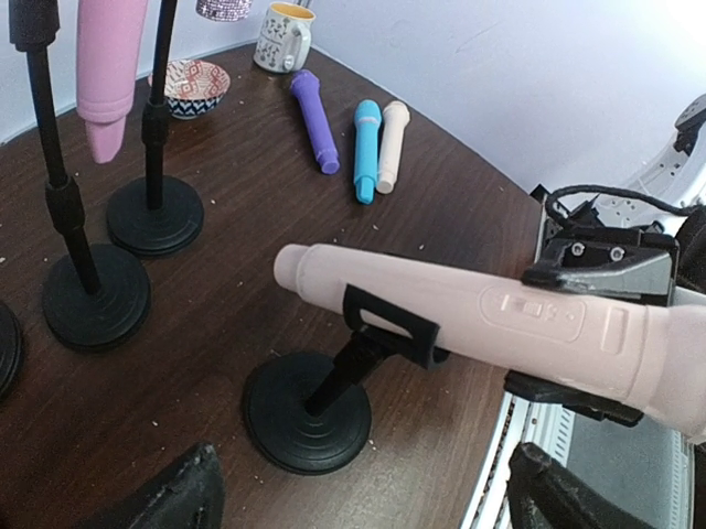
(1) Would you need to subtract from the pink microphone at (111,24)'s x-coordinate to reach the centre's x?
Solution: no
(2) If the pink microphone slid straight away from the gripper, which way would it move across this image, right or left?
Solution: left
